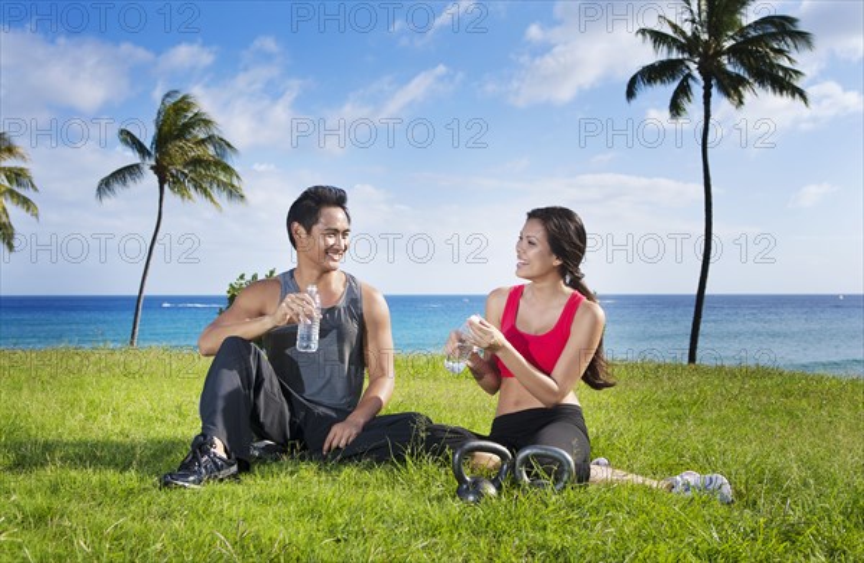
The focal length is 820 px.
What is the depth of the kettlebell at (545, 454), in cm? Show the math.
Edges: (513, 467), (575, 467)
True size ≈ 34.4 cm
Size in the image = 575 − 513 = 62 px
Depth = focal length × true size ÷ size in the image = 820 × 34.4 ÷ 62 = 455.0 cm
